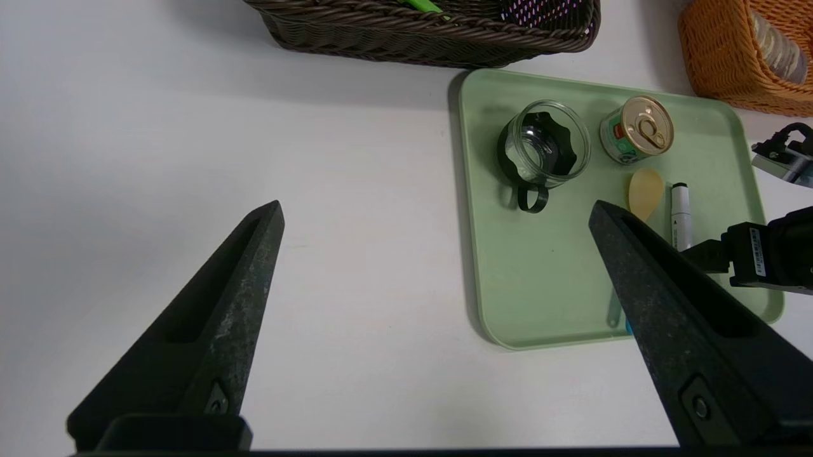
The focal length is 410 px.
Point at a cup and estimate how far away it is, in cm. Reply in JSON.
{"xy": [543, 146], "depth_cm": 39.3}
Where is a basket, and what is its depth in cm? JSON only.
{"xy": [464, 37], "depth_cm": 30.0}
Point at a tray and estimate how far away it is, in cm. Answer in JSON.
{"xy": [537, 258], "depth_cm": 38.3}
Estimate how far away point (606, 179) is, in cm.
42.6
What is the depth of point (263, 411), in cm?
29.5
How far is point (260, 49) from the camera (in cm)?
35.3
